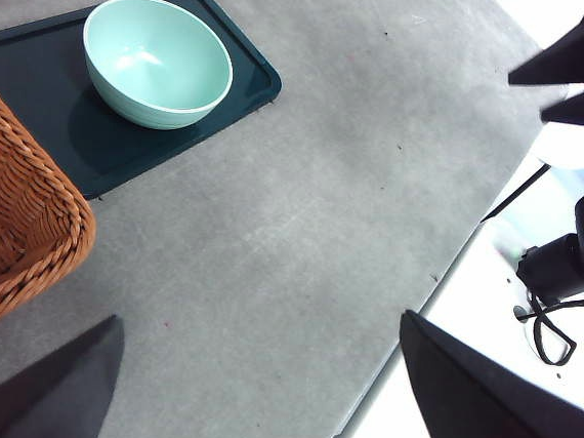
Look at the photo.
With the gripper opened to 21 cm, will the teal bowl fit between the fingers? Yes.
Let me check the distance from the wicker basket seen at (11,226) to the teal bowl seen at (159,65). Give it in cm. The wicker basket seen at (11,226) and the teal bowl seen at (159,65) are 20.3 cm apart.
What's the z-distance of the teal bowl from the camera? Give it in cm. The distance from the camera to the teal bowl is 43.5 cm.
